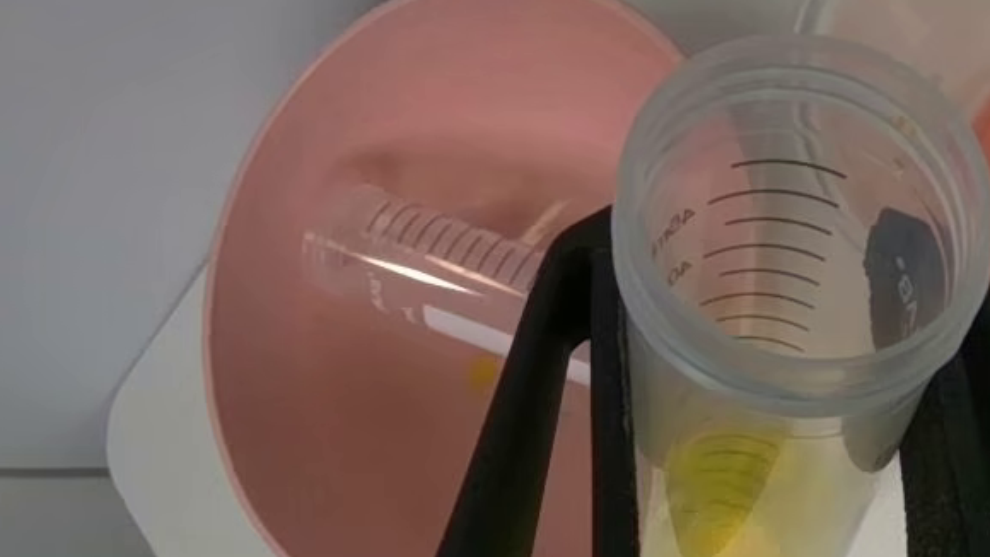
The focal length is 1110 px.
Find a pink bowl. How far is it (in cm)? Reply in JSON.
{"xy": [461, 108], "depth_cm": 29.6}
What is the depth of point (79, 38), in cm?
30.0
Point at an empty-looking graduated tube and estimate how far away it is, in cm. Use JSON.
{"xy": [401, 257], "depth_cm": 28.0}
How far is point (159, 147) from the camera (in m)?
0.342
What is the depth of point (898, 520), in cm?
27.5
